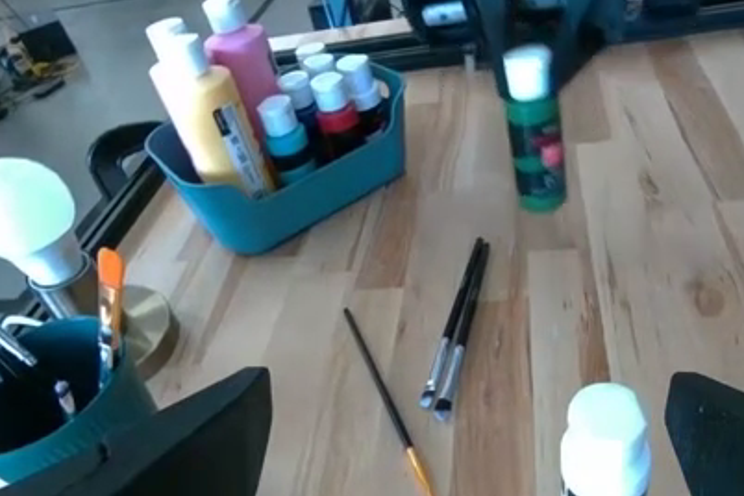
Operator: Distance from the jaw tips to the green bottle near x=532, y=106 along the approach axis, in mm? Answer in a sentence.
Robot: The gripper's remaining advance to be level with the green bottle near x=532, y=106 is 272 mm.
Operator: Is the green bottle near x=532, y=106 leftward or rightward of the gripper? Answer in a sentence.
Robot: To bring the tool in line with the green bottle near x=532, y=106, nudge it right.
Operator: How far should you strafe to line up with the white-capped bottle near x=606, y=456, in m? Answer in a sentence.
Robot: The lateral offset of the white-capped bottle near x=606, y=456 from the gripper fingertips is 0.056 m right.
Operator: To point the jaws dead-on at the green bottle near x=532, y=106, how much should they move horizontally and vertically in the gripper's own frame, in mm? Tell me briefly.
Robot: Move the gripper 55 mm right and 45 mm up.
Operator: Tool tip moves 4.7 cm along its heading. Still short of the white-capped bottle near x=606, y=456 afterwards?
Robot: yes
